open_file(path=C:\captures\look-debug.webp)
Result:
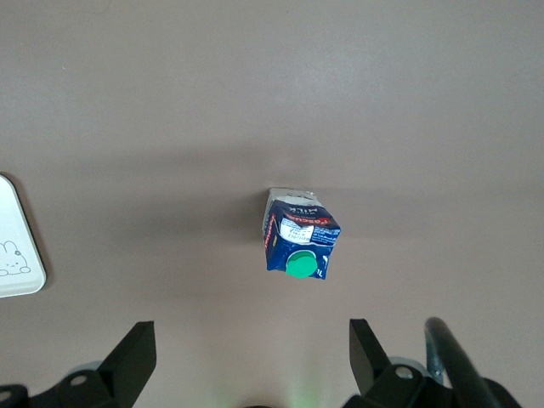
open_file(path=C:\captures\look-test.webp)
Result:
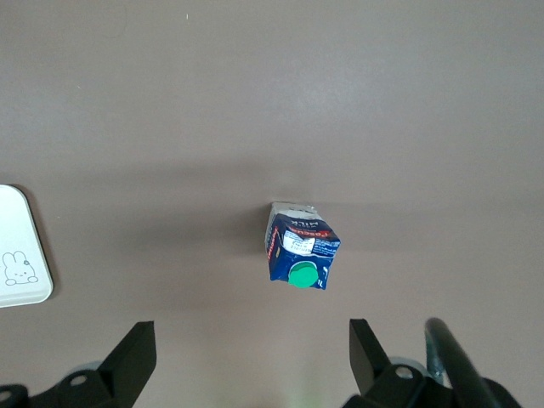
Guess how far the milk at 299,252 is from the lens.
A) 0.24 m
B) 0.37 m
B

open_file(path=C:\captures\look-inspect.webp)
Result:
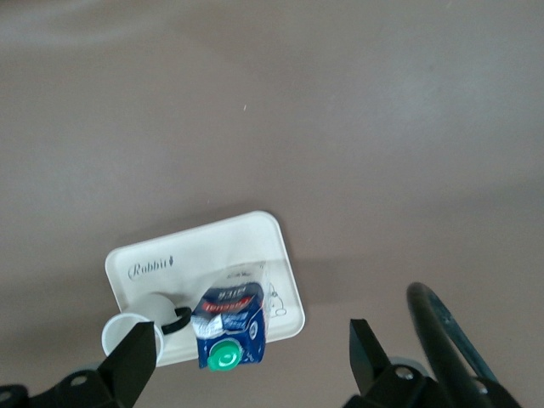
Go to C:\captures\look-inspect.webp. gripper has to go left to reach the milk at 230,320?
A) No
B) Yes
B

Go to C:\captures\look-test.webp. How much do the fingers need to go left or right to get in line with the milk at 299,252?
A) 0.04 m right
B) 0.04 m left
A

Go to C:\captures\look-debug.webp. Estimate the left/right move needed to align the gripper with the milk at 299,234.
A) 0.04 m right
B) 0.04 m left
A

